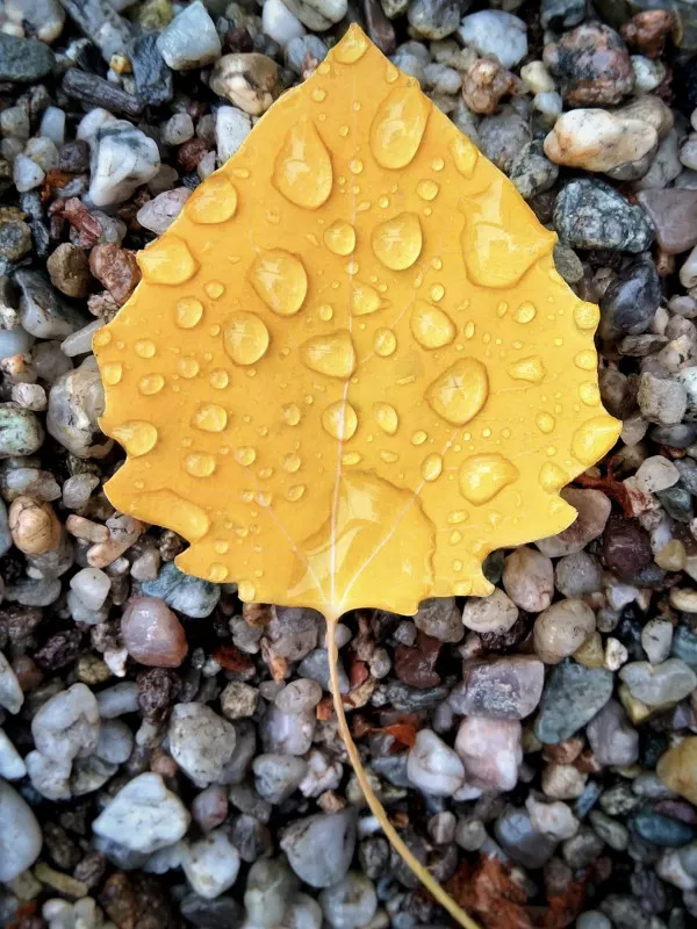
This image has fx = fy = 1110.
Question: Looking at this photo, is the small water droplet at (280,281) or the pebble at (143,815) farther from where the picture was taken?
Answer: The pebble lies farther out.

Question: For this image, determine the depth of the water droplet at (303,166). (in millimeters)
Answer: 105 mm, roughly.

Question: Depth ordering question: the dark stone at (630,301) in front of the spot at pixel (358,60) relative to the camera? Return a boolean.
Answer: false

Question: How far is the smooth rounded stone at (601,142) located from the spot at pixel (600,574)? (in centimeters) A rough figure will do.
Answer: I'd say 5 cm.

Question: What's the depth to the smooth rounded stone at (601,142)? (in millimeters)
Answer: 126 mm.

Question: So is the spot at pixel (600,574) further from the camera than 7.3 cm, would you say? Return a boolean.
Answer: true

